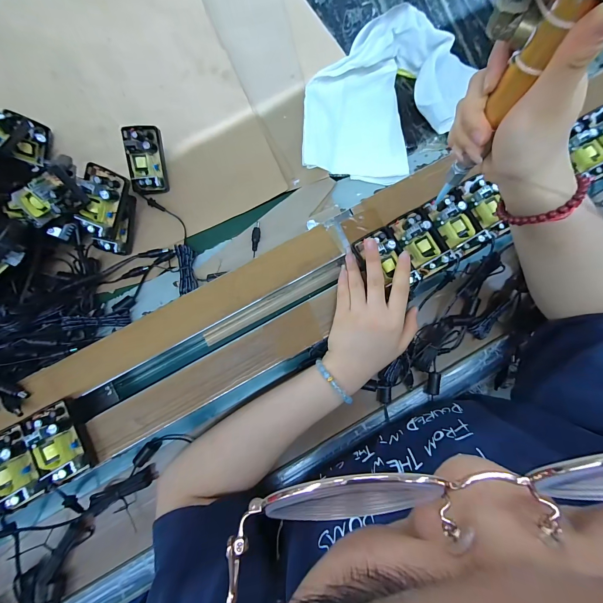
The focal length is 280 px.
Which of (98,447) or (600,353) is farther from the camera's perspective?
(98,447)

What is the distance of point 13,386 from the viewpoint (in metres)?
0.307

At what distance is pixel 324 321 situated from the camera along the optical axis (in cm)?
32.6

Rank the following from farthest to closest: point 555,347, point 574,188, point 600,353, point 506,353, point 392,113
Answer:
1. point 392,113
2. point 506,353
3. point 555,347
4. point 600,353
5. point 574,188

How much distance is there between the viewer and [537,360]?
11.95 inches

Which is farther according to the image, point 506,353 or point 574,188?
point 506,353

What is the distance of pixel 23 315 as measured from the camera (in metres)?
0.304

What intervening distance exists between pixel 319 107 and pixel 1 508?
0.591 metres

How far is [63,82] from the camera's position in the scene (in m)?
0.411

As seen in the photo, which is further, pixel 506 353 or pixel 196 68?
pixel 196 68

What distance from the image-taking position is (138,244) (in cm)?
39.0

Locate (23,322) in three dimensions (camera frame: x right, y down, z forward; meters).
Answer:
(-0.304, 0.023, 0.303)

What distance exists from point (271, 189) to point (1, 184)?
32.1 cm

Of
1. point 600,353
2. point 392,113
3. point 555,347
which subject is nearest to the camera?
point 600,353

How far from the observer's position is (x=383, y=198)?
352 mm

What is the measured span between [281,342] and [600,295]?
324 millimetres

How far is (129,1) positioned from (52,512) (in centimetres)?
73.3

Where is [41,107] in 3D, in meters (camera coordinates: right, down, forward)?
(-0.372, -0.278, 0.396)

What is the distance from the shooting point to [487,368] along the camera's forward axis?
35.7cm

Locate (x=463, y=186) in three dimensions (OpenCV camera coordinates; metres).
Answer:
(0.199, -0.141, 0.341)

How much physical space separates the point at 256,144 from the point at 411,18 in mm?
259

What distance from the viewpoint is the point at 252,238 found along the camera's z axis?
1.234ft

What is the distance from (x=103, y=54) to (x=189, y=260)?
0.360 metres
